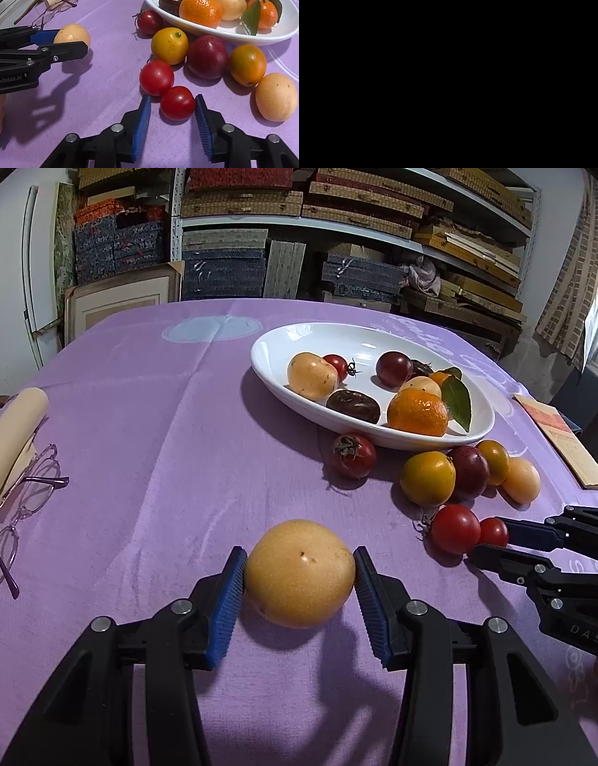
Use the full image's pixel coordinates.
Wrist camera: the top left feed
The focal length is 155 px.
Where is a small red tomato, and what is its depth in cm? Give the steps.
Pixel: (177, 103)
Edge pixels: (177, 85), (177, 121)
Apparent size = 121 − 85 = 36 px
Real size ≈ 2.8 cm
Depth = focal length × real size / apparent size = 155 × 2.8 / 36 = 12.1 cm
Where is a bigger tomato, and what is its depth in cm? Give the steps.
Pixel: (157, 77)
Edge pixels: (142, 90), (169, 65)
Apparent size = √((169 − 142)² + (90 − 65)²) = 37 px
Real size ≈ 3.1 cm
Depth = focal length × real size / apparent size = 155 × 3.1 / 37 = 13.0 cm
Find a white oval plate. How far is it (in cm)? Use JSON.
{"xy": [298, 26], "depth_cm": 14.8}
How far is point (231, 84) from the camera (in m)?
0.144
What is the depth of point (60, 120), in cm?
11.8
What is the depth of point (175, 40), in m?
0.140
